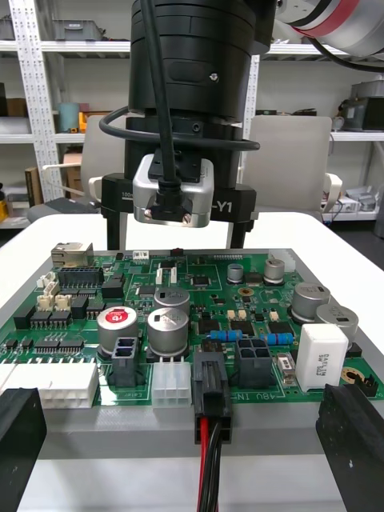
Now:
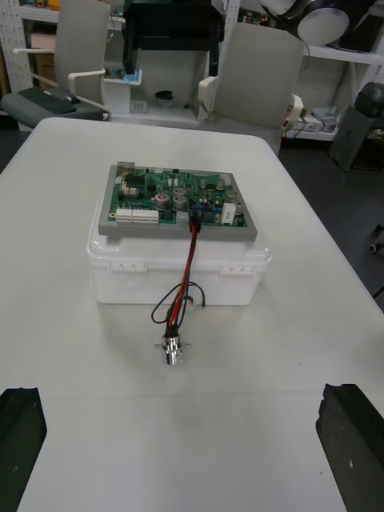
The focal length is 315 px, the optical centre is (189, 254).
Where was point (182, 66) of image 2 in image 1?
hidden
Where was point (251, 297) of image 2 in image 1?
out of view
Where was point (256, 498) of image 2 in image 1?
out of view
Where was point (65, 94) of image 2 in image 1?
[89, 199]
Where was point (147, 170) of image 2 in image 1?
[120, 255]
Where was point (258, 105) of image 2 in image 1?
[290, 188]
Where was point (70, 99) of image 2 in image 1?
[93, 204]
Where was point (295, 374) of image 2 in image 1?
out of view
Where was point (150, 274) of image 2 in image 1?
out of view
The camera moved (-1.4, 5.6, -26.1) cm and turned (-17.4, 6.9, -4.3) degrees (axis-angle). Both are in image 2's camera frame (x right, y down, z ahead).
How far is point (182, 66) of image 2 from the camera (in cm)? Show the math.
In image 1: hidden, so can't triangulate
Depth ~ 264.0 cm
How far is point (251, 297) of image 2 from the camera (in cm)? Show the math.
In image 1: out of view, so can't triangulate
Depth ~ 47.6 cm
